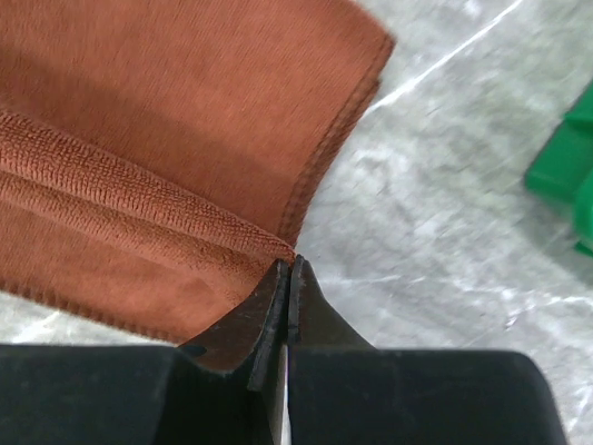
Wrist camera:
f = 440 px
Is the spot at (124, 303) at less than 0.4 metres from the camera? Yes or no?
Yes
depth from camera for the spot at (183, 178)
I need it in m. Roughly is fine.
0.18 metres
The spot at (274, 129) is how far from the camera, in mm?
187 millimetres
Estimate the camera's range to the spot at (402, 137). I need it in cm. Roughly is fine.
21 centimetres
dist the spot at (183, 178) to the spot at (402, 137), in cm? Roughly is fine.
10 centimetres
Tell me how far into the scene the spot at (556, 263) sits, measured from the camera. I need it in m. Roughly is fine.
0.25 metres
